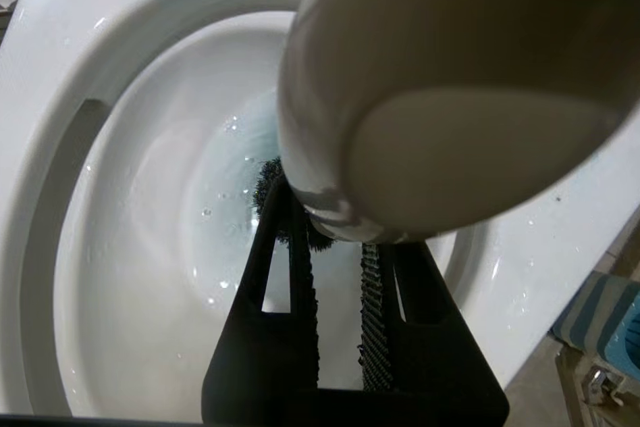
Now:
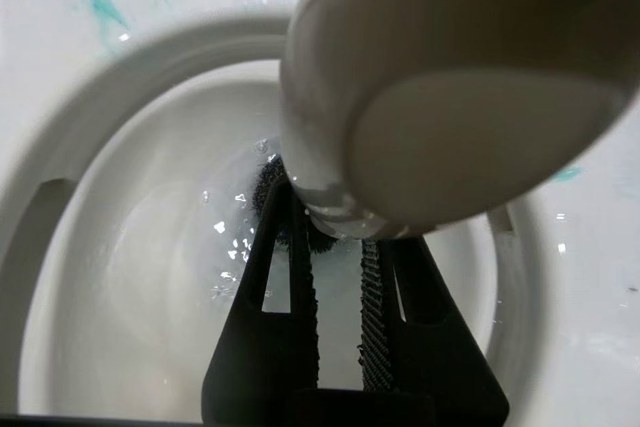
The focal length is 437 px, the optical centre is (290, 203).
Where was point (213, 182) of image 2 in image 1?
[226, 123]
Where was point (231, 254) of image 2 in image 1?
[238, 193]
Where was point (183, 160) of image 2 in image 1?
[202, 100]
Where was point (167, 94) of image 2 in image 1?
[193, 36]
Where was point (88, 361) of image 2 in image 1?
[109, 268]
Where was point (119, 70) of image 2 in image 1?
[158, 5]
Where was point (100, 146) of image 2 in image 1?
[134, 77]
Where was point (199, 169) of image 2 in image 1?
[215, 111]
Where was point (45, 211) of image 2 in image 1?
[85, 126]
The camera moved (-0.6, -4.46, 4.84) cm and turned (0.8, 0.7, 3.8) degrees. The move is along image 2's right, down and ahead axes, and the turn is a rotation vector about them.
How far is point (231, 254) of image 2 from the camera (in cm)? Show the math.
In image 1: (238, 193)
Lens distortion: small
Without the rotation = (238, 193) rotated by (-0.8, -0.7, -3.8) degrees = (232, 203)
Disparity in y = 203 - 254 = -51 px
Pixels from centre = 203 - 203 = 0 px
Depth = (focal length · move down - pixels from centre · move ahead) / disparity = (437 · (-4.46) - 0 · 4.84) / (-51) = (-1949.02 - 0) / (-51) = -1949.02 / (-51) = 38.2 cm
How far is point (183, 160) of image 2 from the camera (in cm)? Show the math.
In image 1: (202, 100)
Lens distortion: small
Without the rotation = (202, 100) rotated by (-0.8, -0.7, -3.8) degrees = (190, 112)
Disparity in y = 112 - 160 = -48 px
Pixels from centre = 112 - 203 = -91 px
Depth = (focal length · move down - pixels from centre · move ahead) / disparity = (437 · (-4.46) - (-91) · 4.84) / (-48) = (-1949.02 - (-440.44)) / (-48) = -1508.58 / (-48) = 31.4 cm
